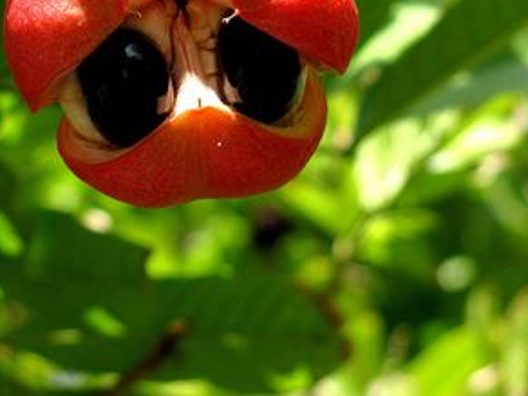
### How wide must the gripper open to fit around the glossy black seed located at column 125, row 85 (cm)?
1.8 cm

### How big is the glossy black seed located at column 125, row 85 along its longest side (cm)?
2.5 cm

